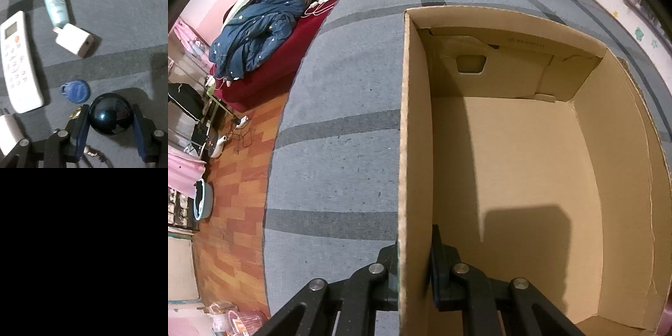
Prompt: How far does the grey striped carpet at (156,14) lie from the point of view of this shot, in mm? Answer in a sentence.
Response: Relative to the camera, the grey striped carpet at (156,14) sits at a depth of 128 millimeters.

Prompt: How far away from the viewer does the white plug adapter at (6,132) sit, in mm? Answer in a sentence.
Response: From the viewpoint of this photo, the white plug adapter at (6,132) is 152 millimeters away.

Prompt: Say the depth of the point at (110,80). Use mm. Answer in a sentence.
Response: The point at (110,80) is at a depth of 143 millimeters.

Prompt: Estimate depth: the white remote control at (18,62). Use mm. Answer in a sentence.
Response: From the viewpoint of this photo, the white remote control at (18,62) is 150 millimeters away.

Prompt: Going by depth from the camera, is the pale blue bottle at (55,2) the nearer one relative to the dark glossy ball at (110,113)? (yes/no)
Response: no

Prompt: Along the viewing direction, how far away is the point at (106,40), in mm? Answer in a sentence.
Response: The depth at the point at (106,40) is 142 millimeters.

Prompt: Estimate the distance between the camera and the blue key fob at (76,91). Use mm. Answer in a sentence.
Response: As far as I can tell, the blue key fob at (76,91) is 149 millimeters from the camera.

